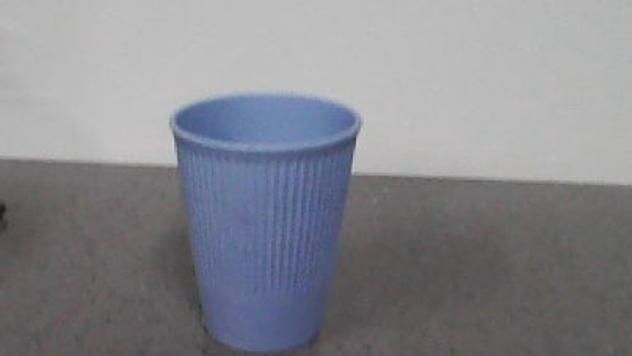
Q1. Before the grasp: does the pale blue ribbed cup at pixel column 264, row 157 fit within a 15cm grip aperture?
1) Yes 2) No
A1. 1

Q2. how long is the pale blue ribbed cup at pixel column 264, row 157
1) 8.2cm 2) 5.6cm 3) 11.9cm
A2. 3

